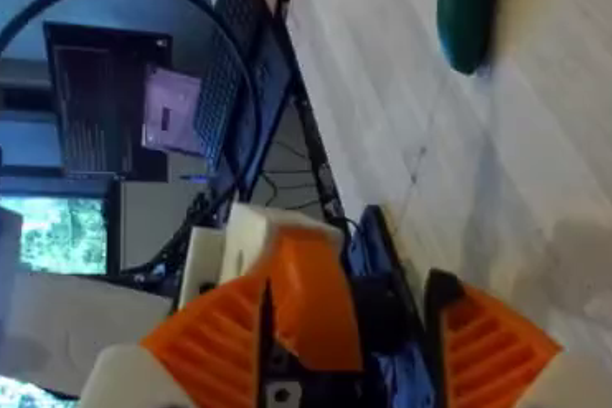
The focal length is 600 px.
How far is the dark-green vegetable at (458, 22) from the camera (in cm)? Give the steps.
Actual size ≈ 3.4 cm
Opposite edges: (437, 21), (493, 24)
Apparent size = sqrt((493 - 437)^2 + (24 - 21)^2) = 56 px
Depth = focal length * actual size / apparent size = 600 * 3.4 / 56 = 36.4 cm
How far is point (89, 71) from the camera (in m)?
1.862
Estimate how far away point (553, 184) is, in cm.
31.7
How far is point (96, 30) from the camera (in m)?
1.776
